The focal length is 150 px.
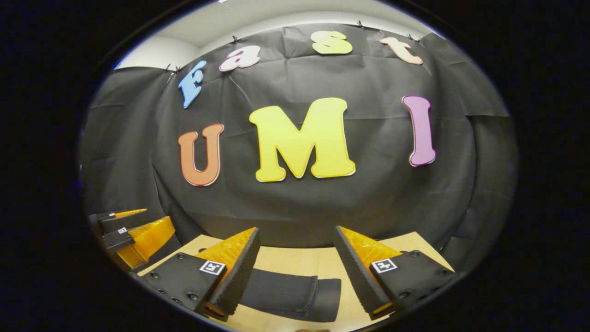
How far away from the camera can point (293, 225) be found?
0.533 m

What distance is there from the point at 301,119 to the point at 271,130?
0.376 ft

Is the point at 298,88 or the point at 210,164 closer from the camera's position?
the point at 298,88

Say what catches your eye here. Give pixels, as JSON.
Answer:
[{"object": "jeans", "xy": [290, 294]}]

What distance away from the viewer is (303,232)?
53.6 cm

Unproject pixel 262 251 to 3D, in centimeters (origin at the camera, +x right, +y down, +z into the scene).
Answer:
(-14.7, 40.8, 55.4)

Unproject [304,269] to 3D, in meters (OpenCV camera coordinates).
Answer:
(0.031, 0.402, 0.418)

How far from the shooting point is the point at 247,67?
50.2 cm

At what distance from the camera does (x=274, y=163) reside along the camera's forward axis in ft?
1.663

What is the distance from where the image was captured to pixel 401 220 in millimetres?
489

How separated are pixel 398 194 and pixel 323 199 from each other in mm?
294

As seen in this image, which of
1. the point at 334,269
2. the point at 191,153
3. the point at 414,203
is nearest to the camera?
the point at 334,269

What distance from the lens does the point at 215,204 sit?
0.575 meters

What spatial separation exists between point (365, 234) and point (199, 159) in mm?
801

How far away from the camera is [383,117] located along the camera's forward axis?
0.430 meters

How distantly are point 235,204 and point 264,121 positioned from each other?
1.285ft

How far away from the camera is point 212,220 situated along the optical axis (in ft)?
1.950
